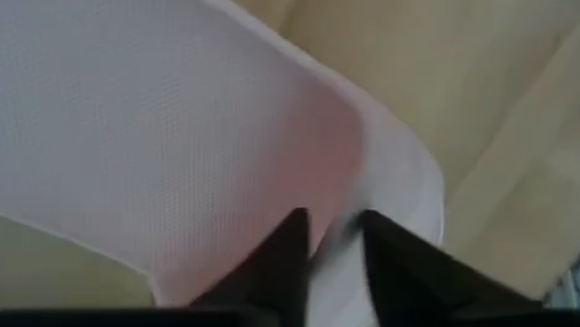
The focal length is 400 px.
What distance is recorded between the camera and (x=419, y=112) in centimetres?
19.3

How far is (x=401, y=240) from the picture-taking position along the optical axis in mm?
84

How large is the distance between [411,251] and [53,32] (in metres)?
0.11

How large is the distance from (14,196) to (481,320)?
0.14 metres

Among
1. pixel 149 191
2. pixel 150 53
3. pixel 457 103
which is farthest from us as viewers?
pixel 457 103

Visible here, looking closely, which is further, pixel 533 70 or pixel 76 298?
pixel 533 70

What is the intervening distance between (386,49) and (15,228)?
0.16 metres

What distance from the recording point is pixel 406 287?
74mm

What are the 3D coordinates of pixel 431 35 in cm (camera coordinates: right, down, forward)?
(6.3, -5.7, 17.3)

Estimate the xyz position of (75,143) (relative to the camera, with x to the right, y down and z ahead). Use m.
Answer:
(-0.068, -0.006, 0.127)

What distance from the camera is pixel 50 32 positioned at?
0.361 feet

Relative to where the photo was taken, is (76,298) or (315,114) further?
(76,298)

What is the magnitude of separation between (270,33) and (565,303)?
1.179 ft

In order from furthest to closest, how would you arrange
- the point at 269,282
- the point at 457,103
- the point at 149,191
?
1. the point at 457,103
2. the point at 149,191
3. the point at 269,282

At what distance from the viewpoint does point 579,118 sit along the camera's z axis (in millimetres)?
249

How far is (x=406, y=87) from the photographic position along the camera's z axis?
18.2cm

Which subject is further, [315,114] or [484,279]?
[315,114]

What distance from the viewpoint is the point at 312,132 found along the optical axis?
5.56 inches

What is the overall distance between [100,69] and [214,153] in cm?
4.5

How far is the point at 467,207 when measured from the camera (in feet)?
0.81

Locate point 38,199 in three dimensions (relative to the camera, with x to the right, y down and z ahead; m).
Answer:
(-0.083, 0.012, 0.133)

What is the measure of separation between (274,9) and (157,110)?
0.05 m

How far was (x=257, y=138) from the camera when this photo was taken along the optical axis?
142mm
